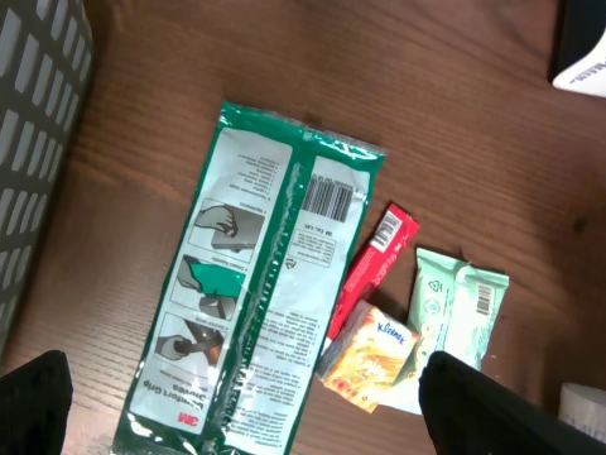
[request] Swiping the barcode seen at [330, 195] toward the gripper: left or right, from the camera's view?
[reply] left
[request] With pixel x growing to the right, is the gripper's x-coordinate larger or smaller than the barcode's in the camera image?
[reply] smaller
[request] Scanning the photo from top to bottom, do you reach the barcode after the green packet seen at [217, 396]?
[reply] no
